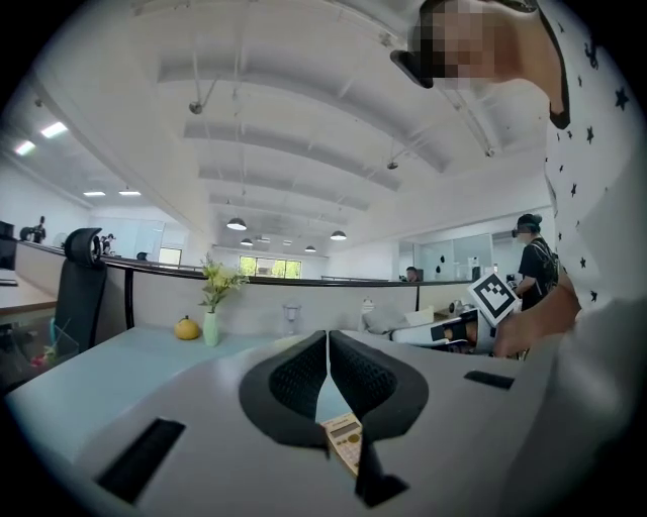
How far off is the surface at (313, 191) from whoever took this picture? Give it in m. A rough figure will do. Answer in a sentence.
The z-distance from the camera to the surface at (313, 191) is 4.7 metres.
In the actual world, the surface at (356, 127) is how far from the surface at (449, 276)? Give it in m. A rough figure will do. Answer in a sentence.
The direct distance between the surface at (356, 127) and the surface at (449, 276) works out to 5.0 metres.
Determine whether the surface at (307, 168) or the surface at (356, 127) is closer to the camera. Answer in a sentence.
Weighing the surface at (307, 168) against the surface at (356, 127) for camera distance, the nearer is the surface at (356, 127).
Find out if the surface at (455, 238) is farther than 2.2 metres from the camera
Yep.
